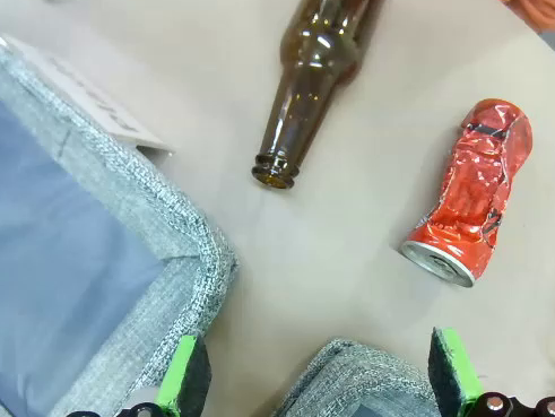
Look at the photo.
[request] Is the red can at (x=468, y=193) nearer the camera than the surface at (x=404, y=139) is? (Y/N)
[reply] Y
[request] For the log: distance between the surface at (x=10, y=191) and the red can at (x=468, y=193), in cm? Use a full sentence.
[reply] Measured in 3D, the distance from the surface at (x=10, y=191) to the red can at (x=468, y=193) is 29.9 centimetres.
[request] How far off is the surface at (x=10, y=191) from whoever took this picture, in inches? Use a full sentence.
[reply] From where the picture was taken, the surface at (x=10, y=191) is about 9.4 inches away.
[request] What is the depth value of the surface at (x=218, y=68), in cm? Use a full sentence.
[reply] The surface at (x=218, y=68) sits 27.7 centimetres from the camera.
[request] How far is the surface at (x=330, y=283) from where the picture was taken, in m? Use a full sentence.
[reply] The surface at (x=330, y=283) has a depth from the camera of 0.254 metres.
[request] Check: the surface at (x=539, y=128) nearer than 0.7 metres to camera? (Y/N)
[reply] Y
